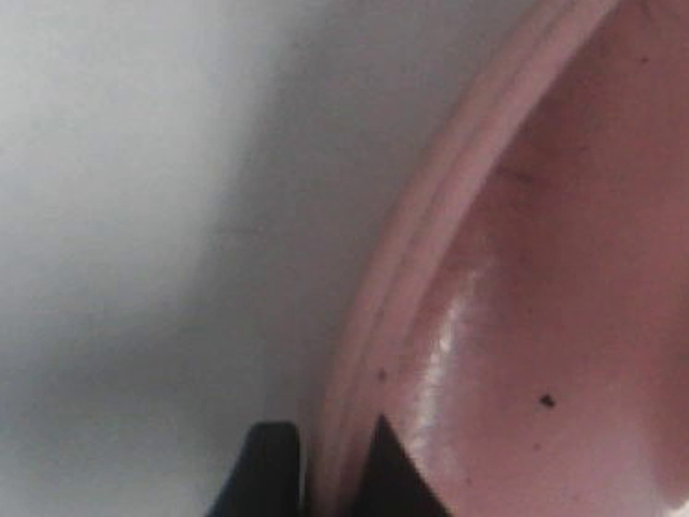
The range from the camera to the pink plate @ (575, 264) is 13 centimeters.
Taking depth into account, the spot at pixel (276, 250) and the pink plate @ (575, 264) are 4 centimeters apart.
The range from the camera to the spot at pixel (313, 117) is 12 centimeters.
From where the picture was taken, the spot at pixel (553, 401) is about 13 centimeters away.
The camera is separated from the spot at pixel (398, 69) by 13 centimeters.
The camera sees the spot at pixel (137, 98) at a depth of 12 centimeters.
In the real scene, the spot at pixel (555, 416) and the spot at pixel (137, 98) are separated by 7 centimeters, point to point.
The z-distance from the camera to the spot at pixel (555, 416) is 13 centimeters.
